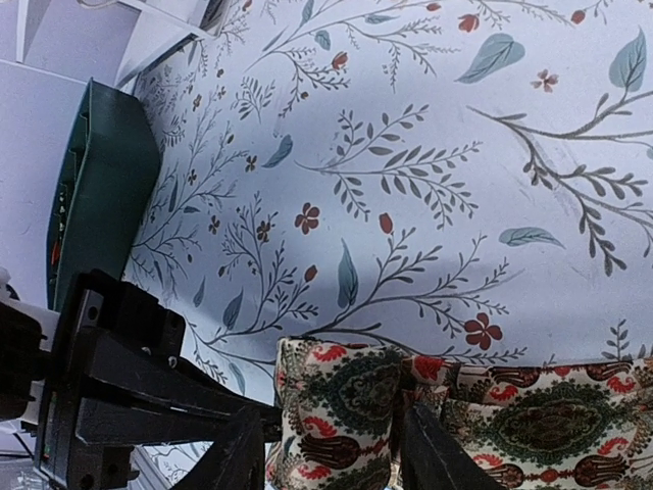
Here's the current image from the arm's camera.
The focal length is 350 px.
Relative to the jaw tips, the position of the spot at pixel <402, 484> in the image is lower.
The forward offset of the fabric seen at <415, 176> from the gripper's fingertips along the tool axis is 8.1 cm.
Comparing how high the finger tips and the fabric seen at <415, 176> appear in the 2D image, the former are lower.
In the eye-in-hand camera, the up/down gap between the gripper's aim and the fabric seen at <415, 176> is 5.1 cm up.
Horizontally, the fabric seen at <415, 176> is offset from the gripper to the right.
